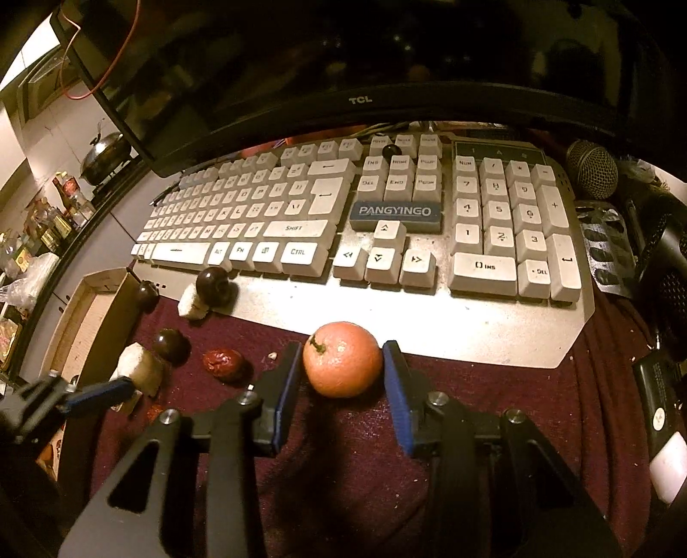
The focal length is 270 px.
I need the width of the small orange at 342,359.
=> About 33 millimeters.
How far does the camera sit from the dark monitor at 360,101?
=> About 178 millimeters.
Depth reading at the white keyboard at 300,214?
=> About 172 millimeters.
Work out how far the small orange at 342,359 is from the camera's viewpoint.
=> About 103 millimeters.
